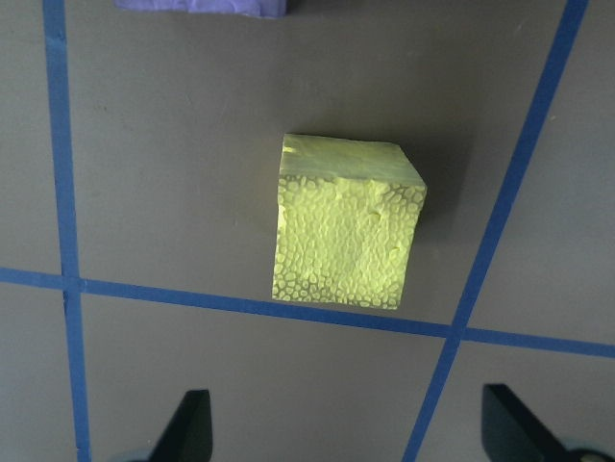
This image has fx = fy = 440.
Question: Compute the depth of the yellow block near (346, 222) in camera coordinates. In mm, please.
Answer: 181 millimeters

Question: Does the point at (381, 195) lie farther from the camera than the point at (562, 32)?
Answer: no

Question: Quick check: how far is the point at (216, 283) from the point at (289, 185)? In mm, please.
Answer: 113 millimeters

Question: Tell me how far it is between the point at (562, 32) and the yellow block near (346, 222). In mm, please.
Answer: 140 millimeters

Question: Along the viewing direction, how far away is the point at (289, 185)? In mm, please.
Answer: 174 millimeters

